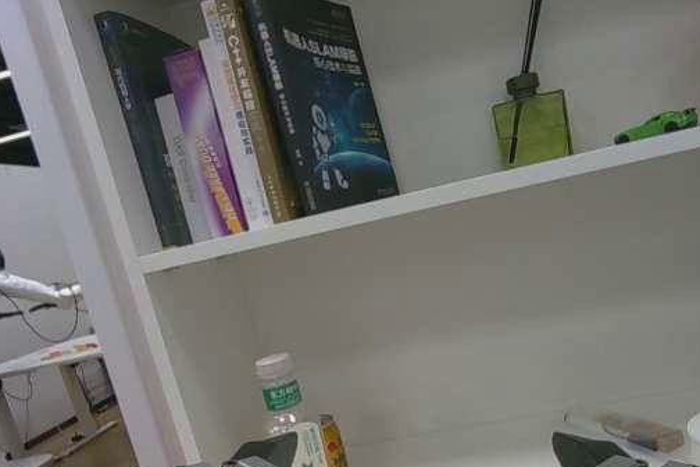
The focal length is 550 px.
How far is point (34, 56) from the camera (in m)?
0.758
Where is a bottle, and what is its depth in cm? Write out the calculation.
Position in the image: (282, 396)
Opposite edges: (263, 397), (300, 390)
Span in pixels = sqrt((300 - 263)**2 + (397 - 390)**2) = 38 px
Real span ~ 4.0 cm
Depth = focal length * real span / span in pixels = 550 * 4.0 / 38 = 57.9 cm
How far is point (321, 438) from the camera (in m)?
0.612
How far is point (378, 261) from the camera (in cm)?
76.7
